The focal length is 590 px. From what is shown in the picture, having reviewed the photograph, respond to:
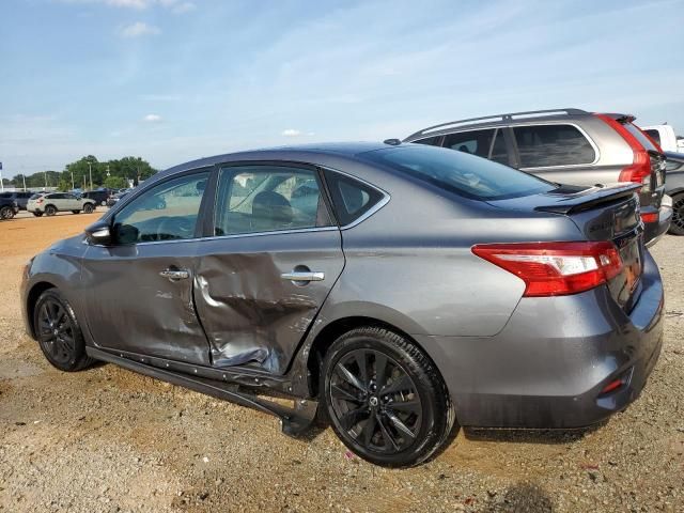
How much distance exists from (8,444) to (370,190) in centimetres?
257

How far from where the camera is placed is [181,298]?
11.4ft

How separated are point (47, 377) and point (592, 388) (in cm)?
391

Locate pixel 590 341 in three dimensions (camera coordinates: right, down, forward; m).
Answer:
(0.99, 0.34, 2.34)

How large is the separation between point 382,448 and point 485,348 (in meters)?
0.79

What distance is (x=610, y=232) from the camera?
2.57 m

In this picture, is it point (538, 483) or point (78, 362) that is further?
point (78, 362)

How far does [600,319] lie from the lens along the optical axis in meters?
2.38

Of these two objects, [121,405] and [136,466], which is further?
[121,405]

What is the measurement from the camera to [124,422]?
11.8 ft

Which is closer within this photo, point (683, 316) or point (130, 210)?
point (130, 210)

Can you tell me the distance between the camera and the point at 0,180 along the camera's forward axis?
7188cm

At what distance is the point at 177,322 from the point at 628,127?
18.4 feet

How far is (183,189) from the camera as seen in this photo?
3740mm

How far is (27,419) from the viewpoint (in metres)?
3.73

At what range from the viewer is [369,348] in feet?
9.12

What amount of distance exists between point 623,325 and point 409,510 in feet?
3.98

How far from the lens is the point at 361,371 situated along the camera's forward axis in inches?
112

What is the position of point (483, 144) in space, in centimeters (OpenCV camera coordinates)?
(174, -137, 720)

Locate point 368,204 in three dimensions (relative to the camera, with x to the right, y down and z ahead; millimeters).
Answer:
(129, -256, 2893)

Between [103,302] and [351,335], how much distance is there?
203cm

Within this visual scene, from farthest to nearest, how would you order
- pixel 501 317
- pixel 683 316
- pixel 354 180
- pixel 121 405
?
pixel 683 316, pixel 121 405, pixel 354 180, pixel 501 317

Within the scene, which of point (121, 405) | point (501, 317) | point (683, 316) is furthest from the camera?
point (683, 316)
